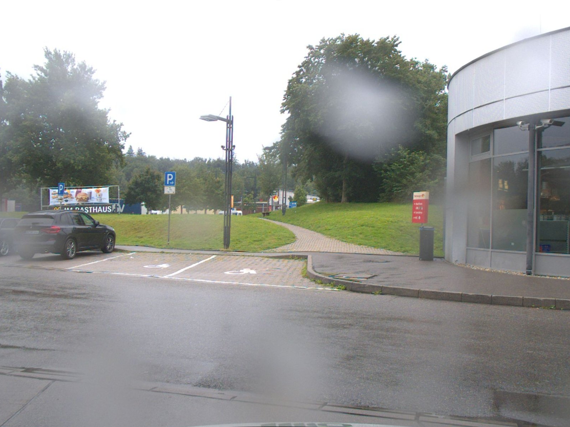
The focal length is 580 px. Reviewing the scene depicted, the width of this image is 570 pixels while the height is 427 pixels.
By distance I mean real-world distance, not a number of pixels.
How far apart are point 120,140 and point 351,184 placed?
22915mm

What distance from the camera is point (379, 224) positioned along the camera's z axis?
96.1 feet

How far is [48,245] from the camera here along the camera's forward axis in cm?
1930

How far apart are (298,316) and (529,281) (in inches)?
230

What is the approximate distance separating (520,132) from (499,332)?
34.0ft

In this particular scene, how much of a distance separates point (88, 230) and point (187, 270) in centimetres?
694

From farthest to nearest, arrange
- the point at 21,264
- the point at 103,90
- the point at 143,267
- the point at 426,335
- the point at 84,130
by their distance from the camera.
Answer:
the point at 103,90
the point at 84,130
the point at 21,264
the point at 143,267
the point at 426,335

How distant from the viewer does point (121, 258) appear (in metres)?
20.2

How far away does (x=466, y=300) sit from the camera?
1032 centimetres

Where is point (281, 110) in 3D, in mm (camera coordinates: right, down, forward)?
(-307, -7977, 46422)

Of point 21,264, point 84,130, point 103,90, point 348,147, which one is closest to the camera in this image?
point 21,264

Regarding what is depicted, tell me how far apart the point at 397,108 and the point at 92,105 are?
1057 inches

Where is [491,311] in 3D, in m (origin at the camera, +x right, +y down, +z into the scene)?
(3.32, 1.51, 9.33)

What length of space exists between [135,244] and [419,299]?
17348 mm

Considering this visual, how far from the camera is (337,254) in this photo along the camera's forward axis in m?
19.0

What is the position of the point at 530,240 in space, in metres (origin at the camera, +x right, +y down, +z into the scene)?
(5.92, 0.61, 13.93)

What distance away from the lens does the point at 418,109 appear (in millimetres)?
49910

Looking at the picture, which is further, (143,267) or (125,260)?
(125,260)

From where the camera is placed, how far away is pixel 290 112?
149 feet

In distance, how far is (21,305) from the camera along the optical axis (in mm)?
9573

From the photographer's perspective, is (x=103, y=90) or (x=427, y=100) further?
(x=103, y=90)

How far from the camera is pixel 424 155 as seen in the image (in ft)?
133

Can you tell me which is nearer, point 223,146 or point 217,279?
point 217,279
